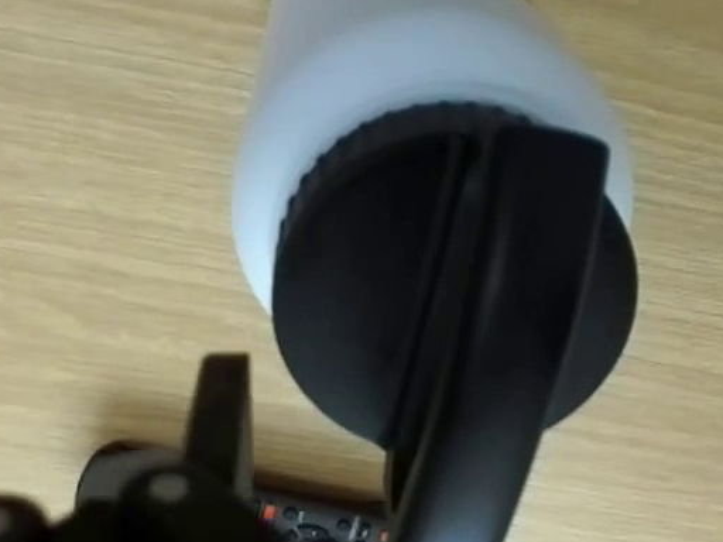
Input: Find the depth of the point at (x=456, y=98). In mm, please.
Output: 202 mm.
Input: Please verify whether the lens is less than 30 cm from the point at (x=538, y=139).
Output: Yes.
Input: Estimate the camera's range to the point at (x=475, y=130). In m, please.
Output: 0.180 m.
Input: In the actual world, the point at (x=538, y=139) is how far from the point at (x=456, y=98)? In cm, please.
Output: 6.1 cm.
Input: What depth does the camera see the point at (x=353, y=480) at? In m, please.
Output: 0.517 m.
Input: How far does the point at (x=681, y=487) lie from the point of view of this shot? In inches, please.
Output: 20.6 in.
